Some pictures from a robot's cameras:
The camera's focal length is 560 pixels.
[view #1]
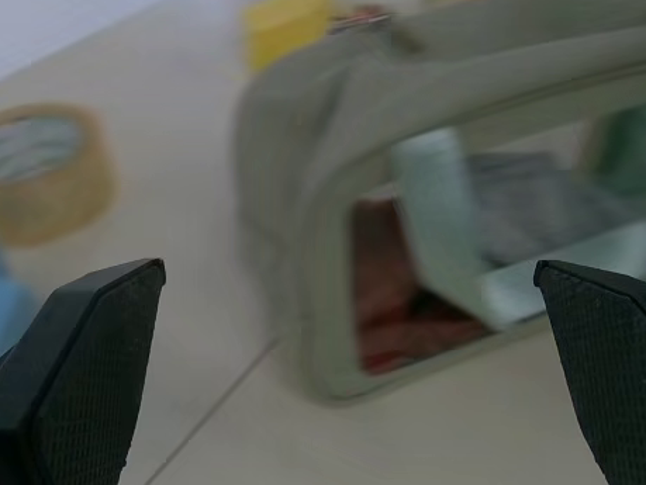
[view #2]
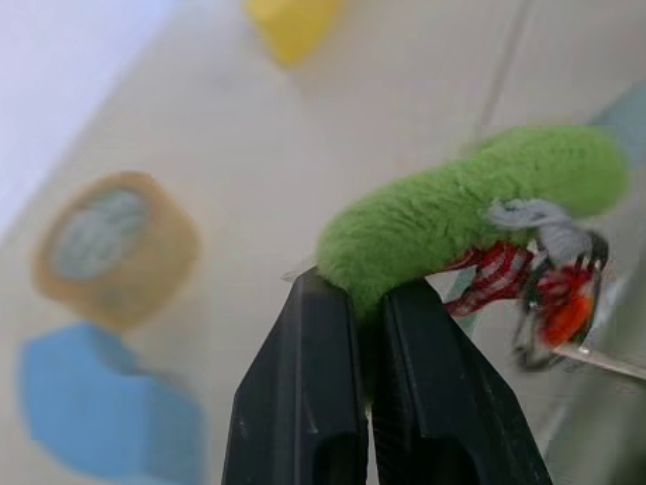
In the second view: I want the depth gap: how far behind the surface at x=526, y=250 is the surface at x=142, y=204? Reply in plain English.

29.2 cm farther.

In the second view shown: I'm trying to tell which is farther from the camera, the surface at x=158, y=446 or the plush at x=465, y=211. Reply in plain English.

The surface at x=158, y=446, it's more distant.

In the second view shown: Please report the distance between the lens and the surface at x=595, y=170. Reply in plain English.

Depth: 8.5 cm.

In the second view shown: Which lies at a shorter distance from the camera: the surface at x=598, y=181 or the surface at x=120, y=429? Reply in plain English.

Looks like the surface at x=598, y=181.

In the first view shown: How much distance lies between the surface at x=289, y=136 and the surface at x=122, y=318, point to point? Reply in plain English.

Somewhere around 15.4 cm.

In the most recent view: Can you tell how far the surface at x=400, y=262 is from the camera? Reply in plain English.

The depth is 7.8 cm.

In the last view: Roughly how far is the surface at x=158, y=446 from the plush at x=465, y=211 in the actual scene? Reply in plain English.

I get 24.5 cm.

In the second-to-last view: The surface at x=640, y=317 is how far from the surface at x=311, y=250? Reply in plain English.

Around 14.5 cm.

